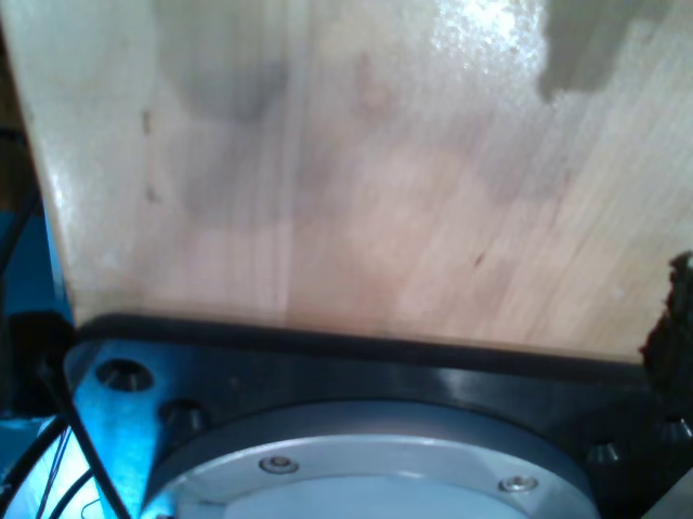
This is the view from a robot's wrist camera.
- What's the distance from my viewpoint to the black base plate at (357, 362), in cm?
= 14
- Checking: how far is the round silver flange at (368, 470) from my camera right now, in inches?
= 6
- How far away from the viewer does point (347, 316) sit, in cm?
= 13
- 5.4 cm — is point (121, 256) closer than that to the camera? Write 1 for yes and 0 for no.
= 0
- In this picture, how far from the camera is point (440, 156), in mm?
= 107
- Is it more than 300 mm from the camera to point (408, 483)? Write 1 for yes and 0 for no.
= 0
